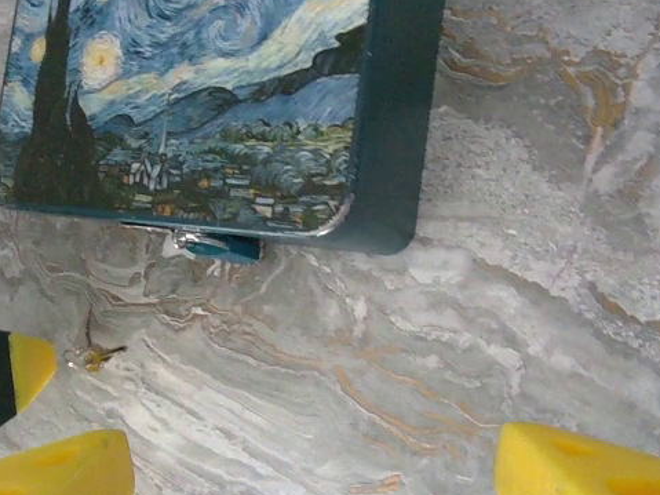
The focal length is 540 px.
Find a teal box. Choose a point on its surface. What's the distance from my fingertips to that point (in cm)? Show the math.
Where the fingertips would meet: at (313, 452), depth ≈ 9.3 cm
Teal box: at (221, 76), depth ≈ 18.0 cm
Ahead = object depth - fingertip depth = 18.0 - 9.3 = 8.7 cm
Right of the fingertips ≈ -3.0 cm
Down from the fingertips ≈ -9.3 cm
Straight-line distance = √(ahead² + right² + down²) = √(8.7² + (-3.0)² + (-9.3)²) = 13.1 cm
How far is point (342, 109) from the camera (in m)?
0.158
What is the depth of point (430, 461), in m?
0.208
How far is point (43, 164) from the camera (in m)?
0.217
